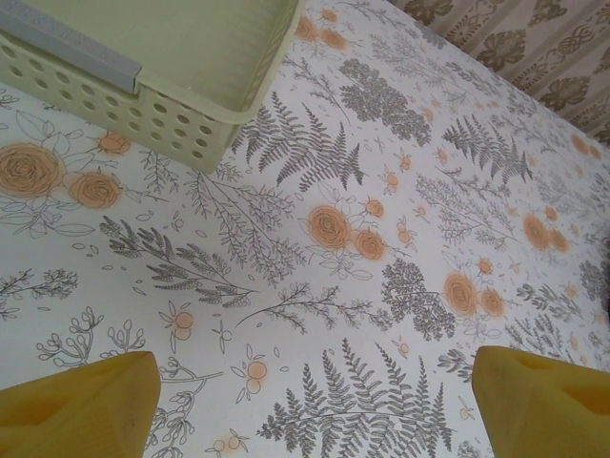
Next, the distance between the spot at pixel 459,383 and the spot at pixel 411,348. (in cm)
5.5cm.

Tell me how far into the scene the spot at pixel 465,383 sits, measured from the camera. (in cm)
31.5cm.

Looking at this photo, what's the depth of the spot at pixel 176,239 in cm?
25.5cm.

From the camera, how far is the spot at pixel 459,383 in cm?
31.2cm.

Tell me the distance from the viewpoint to the spot at pixel 473,199. (in cm)
41.8cm.

What's the depth to the spot at pixel 499,373 in cm?
8.2cm.

From this vantage point, how far off is the spot at pixel 411,348 in cm?
30.4cm.

